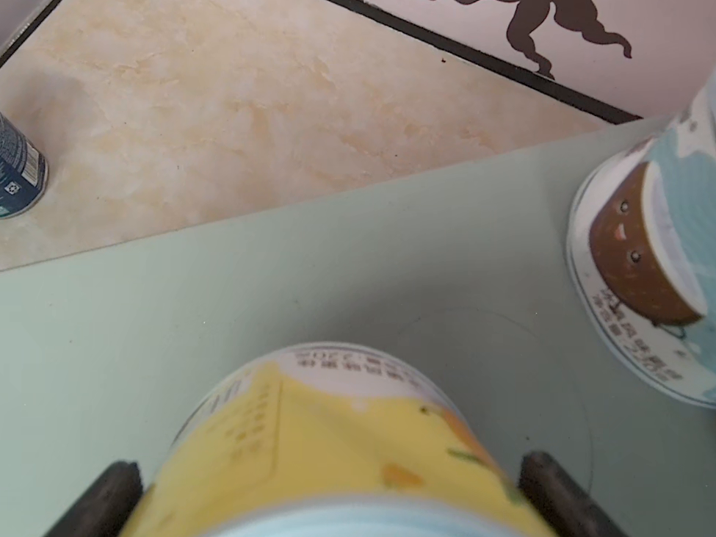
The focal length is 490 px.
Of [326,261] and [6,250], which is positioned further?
[6,250]

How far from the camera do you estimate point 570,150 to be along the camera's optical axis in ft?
0.535

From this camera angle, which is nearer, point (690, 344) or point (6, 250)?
point (690, 344)

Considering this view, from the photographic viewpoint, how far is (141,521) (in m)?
0.075

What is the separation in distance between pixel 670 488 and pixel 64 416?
15.6 centimetres

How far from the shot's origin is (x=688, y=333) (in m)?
0.119

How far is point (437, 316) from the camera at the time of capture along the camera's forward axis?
0.476ft

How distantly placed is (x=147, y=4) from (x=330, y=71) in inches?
9.97

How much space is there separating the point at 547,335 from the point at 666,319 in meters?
0.031

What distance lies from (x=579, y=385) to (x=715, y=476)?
37 mm

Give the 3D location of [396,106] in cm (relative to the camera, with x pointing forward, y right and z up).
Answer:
(56.7, 4.5, 18.1)

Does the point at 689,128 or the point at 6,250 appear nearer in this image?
the point at 689,128

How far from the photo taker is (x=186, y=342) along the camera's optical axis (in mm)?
138

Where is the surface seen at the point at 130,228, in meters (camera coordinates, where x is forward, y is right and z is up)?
(0.506, -0.240, 0.042)

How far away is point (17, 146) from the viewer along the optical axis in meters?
0.455

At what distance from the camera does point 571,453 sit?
0.138 metres

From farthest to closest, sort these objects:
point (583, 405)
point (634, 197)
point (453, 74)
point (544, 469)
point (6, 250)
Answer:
point (453, 74)
point (6, 250)
point (583, 405)
point (634, 197)
point (544, 469)

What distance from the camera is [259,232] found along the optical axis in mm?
148

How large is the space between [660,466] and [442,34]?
584 mm

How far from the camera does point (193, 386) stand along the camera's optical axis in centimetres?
13.5

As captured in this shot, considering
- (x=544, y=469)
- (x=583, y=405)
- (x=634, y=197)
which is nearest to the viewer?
(x=544, y=469)

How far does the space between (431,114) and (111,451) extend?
509mm

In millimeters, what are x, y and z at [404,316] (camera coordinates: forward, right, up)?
(144, 13, -12)
